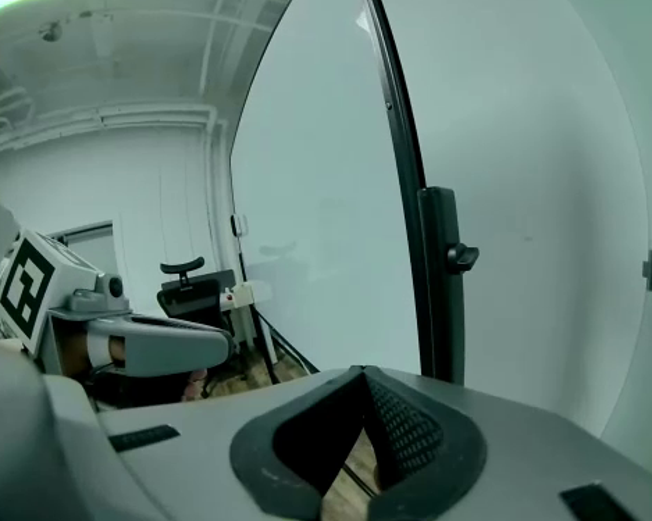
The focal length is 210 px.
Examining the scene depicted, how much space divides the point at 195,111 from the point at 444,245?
2.979 metres

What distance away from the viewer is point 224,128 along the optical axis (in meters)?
2.336

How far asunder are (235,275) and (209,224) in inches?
26.89

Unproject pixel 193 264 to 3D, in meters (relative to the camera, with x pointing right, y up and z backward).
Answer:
(-1.019, -0.031, -1.542)

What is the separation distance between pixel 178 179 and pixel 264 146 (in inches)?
89.50

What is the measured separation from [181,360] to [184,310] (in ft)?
6.020

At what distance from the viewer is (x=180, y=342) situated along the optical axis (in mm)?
129

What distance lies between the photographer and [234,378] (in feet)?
6.331

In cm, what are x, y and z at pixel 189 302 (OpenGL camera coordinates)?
(-111.9, -33.3, -161.2)

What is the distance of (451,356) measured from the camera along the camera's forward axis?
0.458ft

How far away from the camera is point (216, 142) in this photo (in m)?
2.344

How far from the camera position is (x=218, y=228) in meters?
2.444

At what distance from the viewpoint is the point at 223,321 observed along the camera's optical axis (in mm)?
1812

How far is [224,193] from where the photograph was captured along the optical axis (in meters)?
2.453

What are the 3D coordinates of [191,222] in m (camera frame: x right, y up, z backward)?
(-1.574, 0.428, -2.301)

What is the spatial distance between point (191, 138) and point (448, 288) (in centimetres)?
311.3

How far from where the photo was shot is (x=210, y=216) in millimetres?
2386
